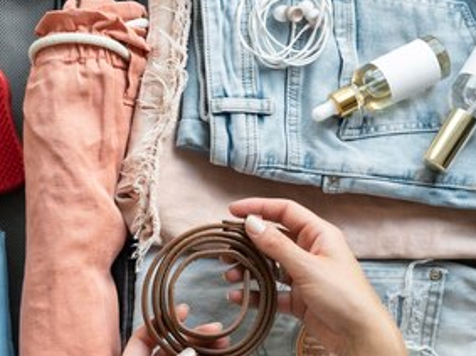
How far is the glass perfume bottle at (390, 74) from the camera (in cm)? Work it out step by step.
Edge pixels: (312, 119), (447, 52)
Actual size ≈ 13.3 cm
Size in the image = √((447 - 312)² + (119 - 52)²) = 151 px
Focal length ≈ 990 px
Distance from the camera = focal length × actual size / size in the image = 990 × 13.3 / 151 = 87.2 cm
